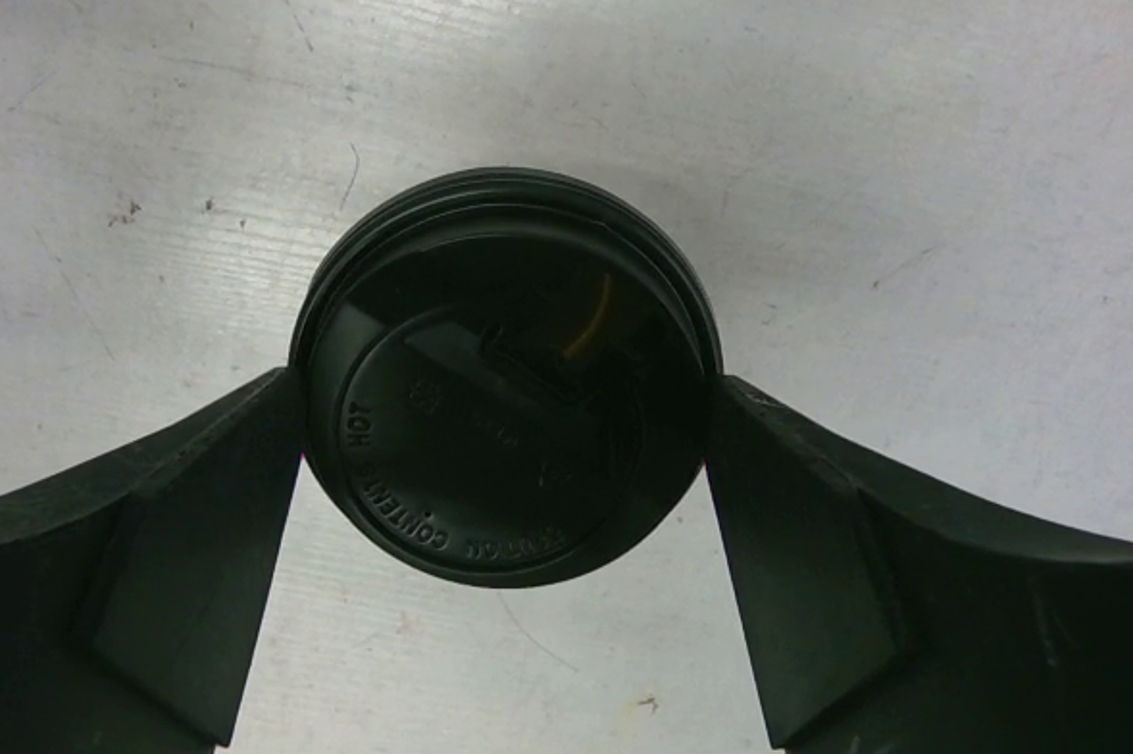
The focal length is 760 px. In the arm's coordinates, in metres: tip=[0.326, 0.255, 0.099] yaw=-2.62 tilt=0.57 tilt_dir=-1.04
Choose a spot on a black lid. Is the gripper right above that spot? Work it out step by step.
Black lid: pixel (508, 349)
Spot straight below the gripper: (500, 388)
Error right in the image ≈ 0.002 m
Error up in the image ≈ 0.012 m
Image right, in the arm's axes = (cos(yaw), sin(yaw)) = (cos(-2.62), sin(-2.62)) = (-0.867, -0.498)
Image up, in the arm's axes = (-sin(yaw), cos(yaw)) = (0.498, -0.867)
Move = error right × image right + error up × image up = 0.002 × (-0.867, -0.498) + 0.012 × (0.498, -0.867) = (0.004, -0.011) m
Target = tip + move = (0.326, 0.255) + (0.004, -0.011) = (0.330, 0.244) m
Distance to move = √(0.004² + (-0.011)²) = 0.012 m
Lined up (within 0.02 m)? 0.012 < 0.02, so yes
